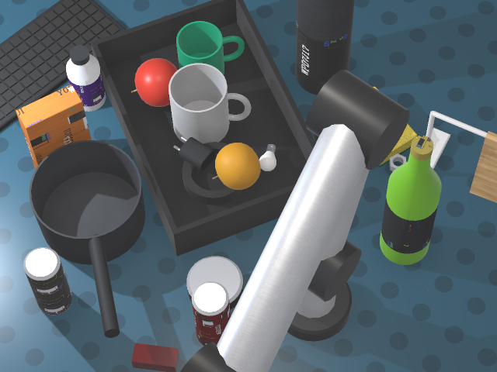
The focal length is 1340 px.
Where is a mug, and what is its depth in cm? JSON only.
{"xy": [199, 95], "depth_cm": 218.1}
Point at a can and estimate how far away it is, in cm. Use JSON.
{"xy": [47, 280], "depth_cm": 191.4}
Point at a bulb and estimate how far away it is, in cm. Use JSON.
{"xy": [269, 159], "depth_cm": 211.0}
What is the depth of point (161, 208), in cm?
203.5
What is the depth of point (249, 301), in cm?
154.8
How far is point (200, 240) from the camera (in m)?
2.053
